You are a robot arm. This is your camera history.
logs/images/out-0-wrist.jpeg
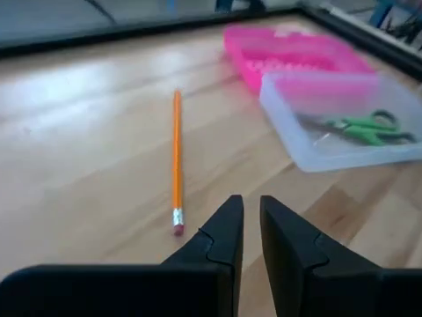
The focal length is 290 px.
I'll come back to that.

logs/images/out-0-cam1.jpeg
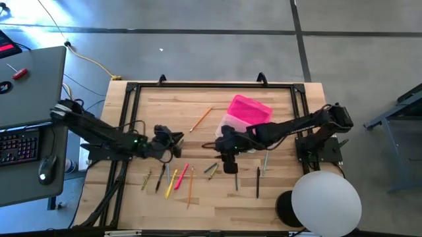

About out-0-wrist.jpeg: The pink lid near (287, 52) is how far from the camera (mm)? 467
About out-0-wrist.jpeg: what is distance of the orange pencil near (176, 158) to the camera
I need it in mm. 256
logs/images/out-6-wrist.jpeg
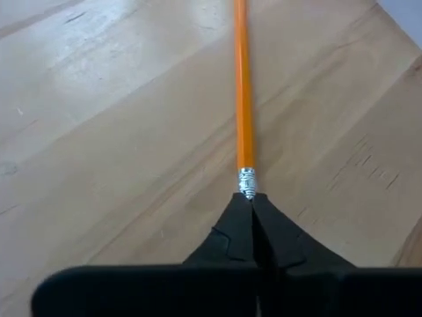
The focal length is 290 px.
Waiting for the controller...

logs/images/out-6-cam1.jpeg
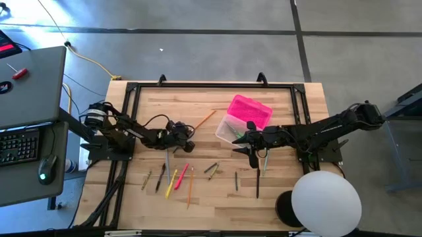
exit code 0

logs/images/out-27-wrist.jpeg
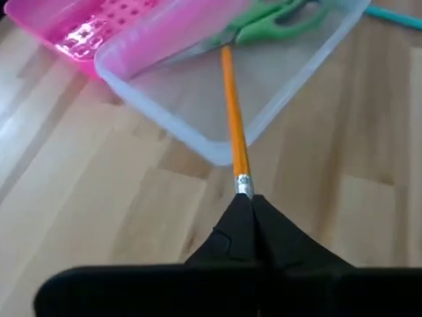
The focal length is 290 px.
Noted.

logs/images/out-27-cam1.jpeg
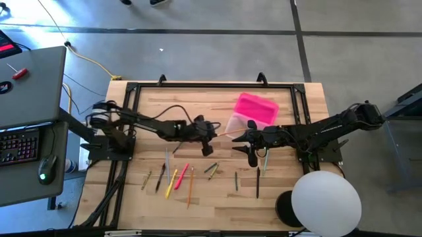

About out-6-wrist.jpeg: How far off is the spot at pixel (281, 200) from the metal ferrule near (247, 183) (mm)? 15
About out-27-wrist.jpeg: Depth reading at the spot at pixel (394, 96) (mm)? 220
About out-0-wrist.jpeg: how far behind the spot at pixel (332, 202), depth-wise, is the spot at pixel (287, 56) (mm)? 203
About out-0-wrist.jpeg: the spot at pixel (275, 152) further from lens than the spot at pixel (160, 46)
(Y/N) N
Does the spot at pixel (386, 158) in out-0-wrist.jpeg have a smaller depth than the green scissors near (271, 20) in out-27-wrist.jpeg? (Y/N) N
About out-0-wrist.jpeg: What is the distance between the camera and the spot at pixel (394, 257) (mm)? 228
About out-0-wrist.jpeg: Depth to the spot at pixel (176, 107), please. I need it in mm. 308
